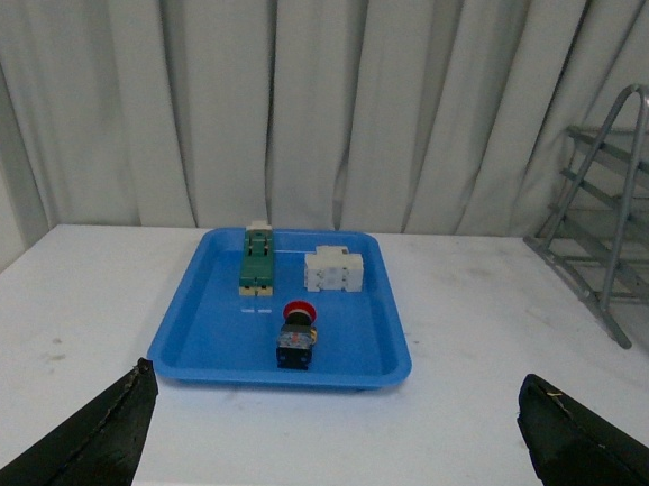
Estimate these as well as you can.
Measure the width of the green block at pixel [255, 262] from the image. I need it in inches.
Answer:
1.7 in
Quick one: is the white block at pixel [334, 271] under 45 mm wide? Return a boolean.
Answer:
false
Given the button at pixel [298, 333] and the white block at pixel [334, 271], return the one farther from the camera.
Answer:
the white block
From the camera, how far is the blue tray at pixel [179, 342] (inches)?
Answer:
19.5 in
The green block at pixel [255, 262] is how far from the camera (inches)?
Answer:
24.1 in
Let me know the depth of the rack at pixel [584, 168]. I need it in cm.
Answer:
61.9 cm
